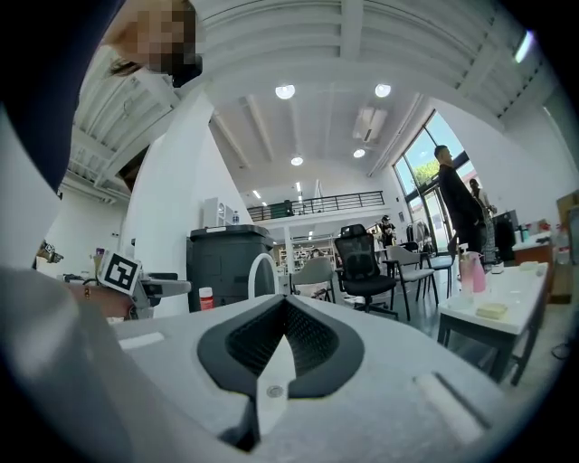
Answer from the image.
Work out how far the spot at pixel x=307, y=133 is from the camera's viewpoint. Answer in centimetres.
494
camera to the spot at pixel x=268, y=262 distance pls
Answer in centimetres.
87
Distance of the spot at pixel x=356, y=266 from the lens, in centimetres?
159
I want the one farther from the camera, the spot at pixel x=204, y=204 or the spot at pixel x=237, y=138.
spot at pixel x=237, y=138
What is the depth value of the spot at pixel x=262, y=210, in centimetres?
643
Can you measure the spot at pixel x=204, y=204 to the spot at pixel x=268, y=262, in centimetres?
189
